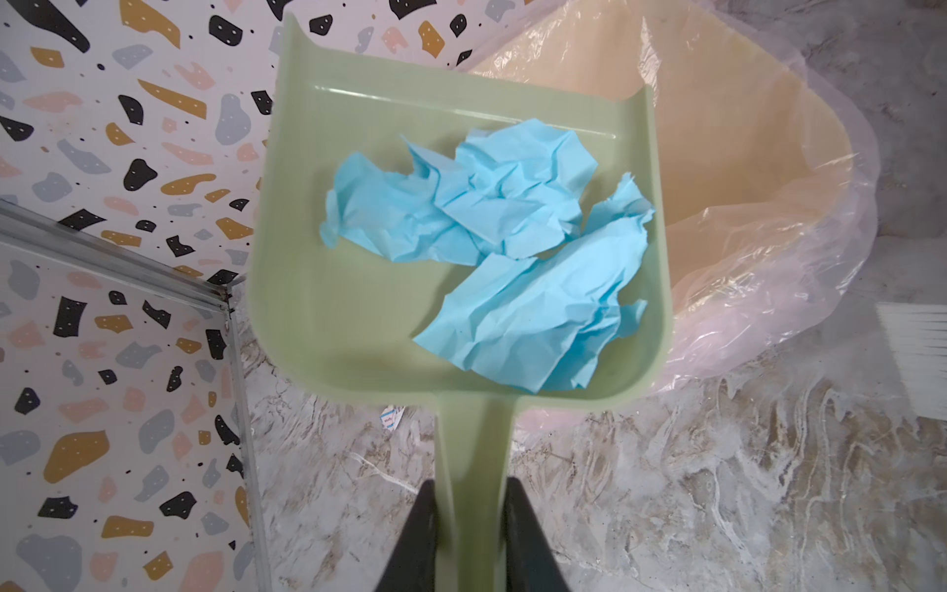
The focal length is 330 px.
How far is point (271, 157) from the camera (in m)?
0.10
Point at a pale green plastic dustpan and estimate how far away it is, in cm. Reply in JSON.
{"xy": [340, 307], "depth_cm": 11.0}
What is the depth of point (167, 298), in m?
0.55
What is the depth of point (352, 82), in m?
0.12
